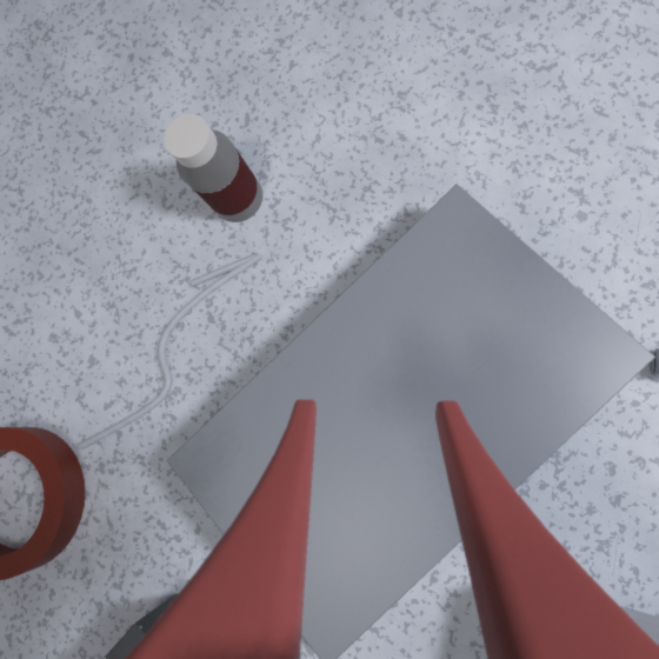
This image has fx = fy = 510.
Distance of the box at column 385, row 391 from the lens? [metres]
0.315

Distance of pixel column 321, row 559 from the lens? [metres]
0.305

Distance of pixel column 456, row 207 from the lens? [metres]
0.327

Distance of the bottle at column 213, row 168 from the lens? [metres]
0.338

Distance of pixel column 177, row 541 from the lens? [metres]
0.375

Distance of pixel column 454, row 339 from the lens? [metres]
0.313

